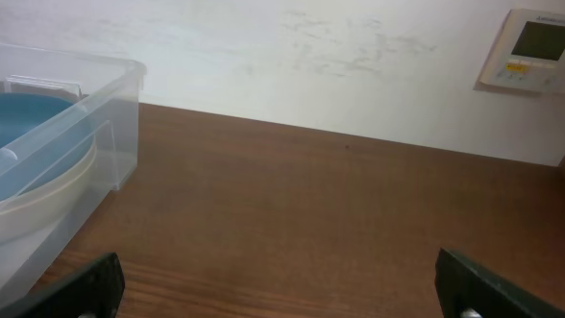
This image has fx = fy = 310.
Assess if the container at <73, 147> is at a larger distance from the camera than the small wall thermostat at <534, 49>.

no

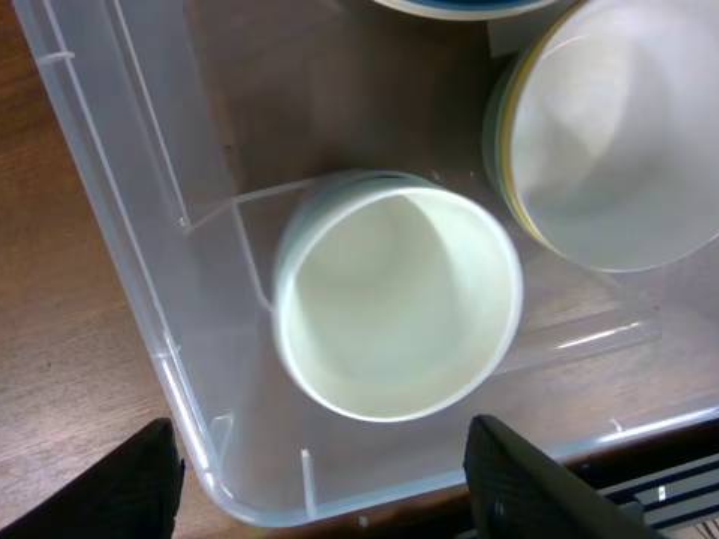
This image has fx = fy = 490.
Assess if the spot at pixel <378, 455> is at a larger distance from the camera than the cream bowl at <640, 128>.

yes

